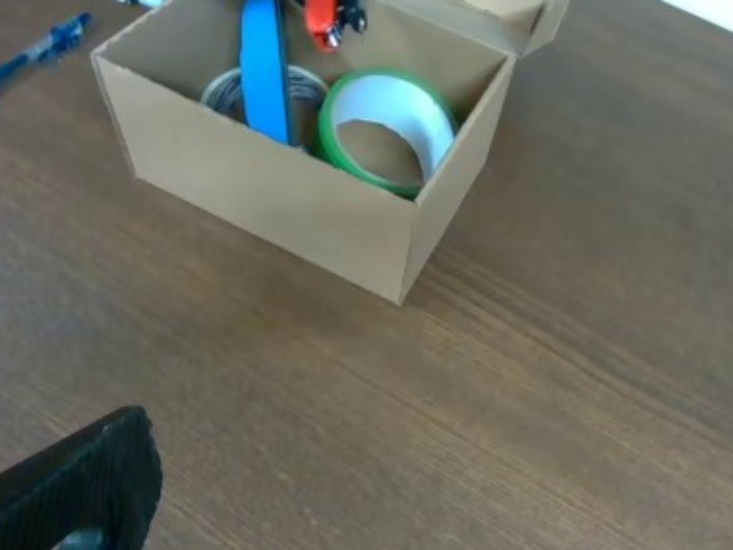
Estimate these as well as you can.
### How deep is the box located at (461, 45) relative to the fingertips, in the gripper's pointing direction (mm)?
324 mm

